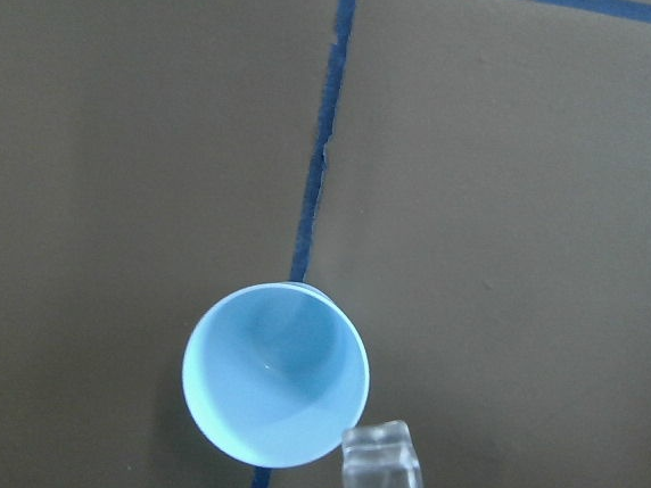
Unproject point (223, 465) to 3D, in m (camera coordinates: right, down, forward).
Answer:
(-0.059, 0.128, 0.306)

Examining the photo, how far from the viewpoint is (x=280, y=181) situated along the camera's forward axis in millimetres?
296

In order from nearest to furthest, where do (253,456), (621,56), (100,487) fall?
(253,456), (621,56), (100,487)

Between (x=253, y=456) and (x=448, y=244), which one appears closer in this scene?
(x=253, y=456)

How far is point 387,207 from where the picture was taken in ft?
0.97

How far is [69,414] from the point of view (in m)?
0.31

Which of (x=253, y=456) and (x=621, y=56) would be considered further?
(x=621, y=56)

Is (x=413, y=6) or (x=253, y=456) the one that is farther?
(x=413, y=6)

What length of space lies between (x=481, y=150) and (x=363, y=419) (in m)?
0.17

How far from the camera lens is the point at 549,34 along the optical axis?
28.7 centimetres

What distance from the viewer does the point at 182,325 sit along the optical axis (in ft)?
0.99

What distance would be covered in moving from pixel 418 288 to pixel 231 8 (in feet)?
0.61

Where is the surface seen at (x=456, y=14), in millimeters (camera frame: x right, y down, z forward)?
(72, -127, 287)

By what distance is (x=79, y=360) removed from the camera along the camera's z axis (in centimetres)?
30.5

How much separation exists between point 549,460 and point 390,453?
199mm

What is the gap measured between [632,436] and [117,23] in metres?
0.37

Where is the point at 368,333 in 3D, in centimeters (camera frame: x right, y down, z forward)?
(2.4, 5.1, 30.0)

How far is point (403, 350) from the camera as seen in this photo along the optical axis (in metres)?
0.30

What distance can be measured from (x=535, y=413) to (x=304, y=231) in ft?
0.55

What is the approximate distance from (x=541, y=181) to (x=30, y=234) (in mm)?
290

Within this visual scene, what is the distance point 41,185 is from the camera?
0.986ft

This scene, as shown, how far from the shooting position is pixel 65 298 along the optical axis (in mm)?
304

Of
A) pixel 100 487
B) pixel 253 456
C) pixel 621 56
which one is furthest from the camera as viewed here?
pixel 100 487
